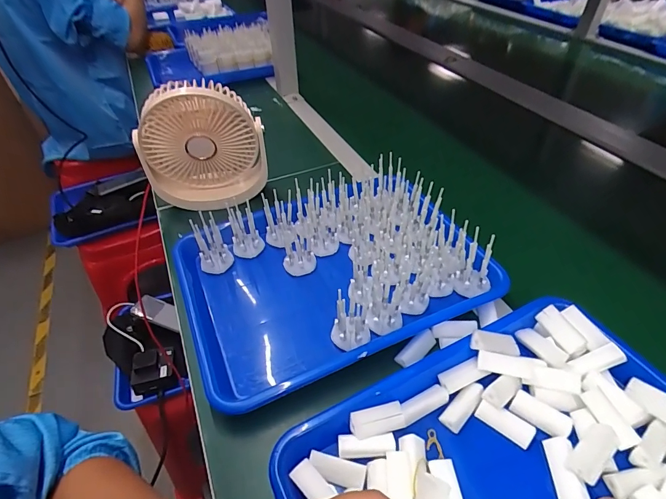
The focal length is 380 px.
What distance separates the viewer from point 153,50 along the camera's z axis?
97.8 cm

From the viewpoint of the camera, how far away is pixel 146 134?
464 millimetres

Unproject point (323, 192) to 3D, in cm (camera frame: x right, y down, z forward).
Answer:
(-1.2, -7.4, 49.1)

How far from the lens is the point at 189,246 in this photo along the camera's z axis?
1.493 ft

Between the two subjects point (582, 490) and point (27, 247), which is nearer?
point (582, 490)

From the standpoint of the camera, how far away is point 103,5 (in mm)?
823

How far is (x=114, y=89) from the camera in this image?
1.009 m

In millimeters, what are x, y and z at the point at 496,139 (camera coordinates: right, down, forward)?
(509, -342, 1176)

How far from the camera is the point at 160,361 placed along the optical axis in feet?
2.280

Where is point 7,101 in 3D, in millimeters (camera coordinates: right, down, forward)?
(-967, -440, 1122)

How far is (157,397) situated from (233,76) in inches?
26.02

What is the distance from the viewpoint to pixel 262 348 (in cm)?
38.3

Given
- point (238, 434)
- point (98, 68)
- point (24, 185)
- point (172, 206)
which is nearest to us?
point (238, 434)

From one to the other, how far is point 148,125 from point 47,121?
81.9 centimetres

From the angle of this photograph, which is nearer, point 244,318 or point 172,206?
point 244,318

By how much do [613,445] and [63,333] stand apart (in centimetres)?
156.3

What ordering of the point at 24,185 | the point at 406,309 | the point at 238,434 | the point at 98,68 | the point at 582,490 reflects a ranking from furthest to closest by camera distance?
1. the point at 24,185
2. the point at 98,68
3. the point at 406,309
4. the point at 238,434
5. the point at 582,490

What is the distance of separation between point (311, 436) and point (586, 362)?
0.255 metres

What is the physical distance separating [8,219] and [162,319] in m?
0.975

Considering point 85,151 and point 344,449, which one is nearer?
point 344,449

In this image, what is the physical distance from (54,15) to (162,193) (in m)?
0.655

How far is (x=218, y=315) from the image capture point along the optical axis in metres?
0.410

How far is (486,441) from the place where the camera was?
1.054ft
